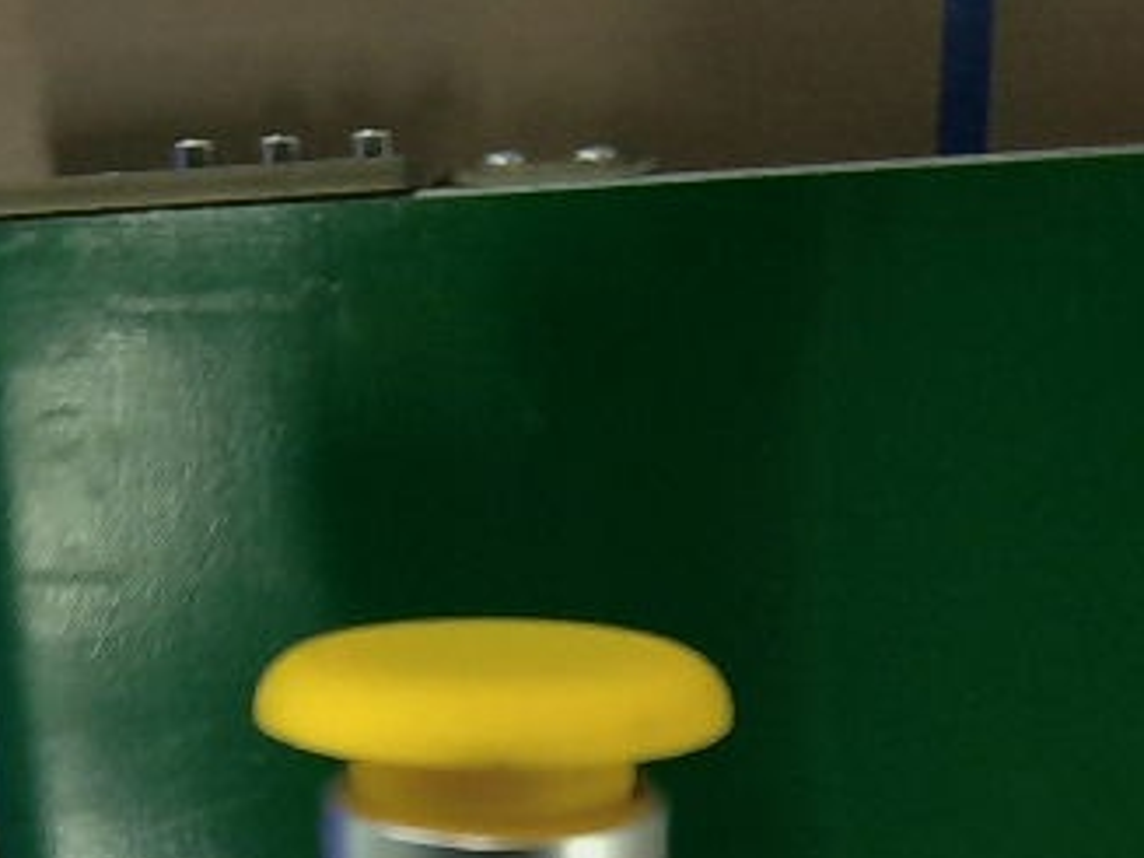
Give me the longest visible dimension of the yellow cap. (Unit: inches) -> 1.9
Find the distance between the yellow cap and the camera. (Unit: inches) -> 6.1
